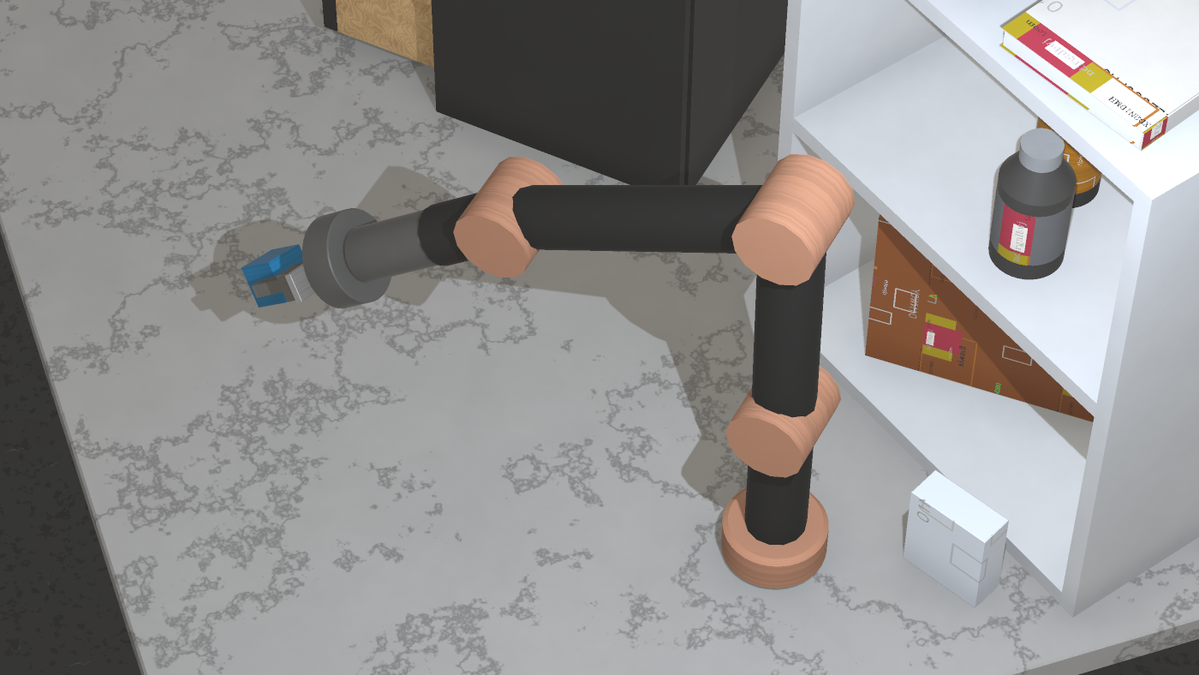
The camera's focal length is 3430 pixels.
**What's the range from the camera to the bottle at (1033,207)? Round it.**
The range from the camera to the bottle at (1033,207) is 2.4 meters.

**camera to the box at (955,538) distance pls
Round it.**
Relative to the camera, the box at (955,538) sits at a depth of 2.5 meters.

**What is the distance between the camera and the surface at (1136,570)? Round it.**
The estimated depth of the surface at (1136,570) from the camera is 2.5 meters.

